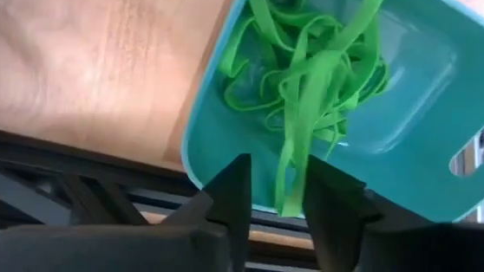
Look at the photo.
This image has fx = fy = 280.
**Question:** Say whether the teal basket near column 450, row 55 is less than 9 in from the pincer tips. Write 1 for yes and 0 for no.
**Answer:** 1

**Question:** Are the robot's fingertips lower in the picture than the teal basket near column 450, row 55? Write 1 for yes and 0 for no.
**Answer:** 1

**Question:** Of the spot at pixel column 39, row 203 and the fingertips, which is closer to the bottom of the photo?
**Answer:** the spot at pixel column 39, row 203

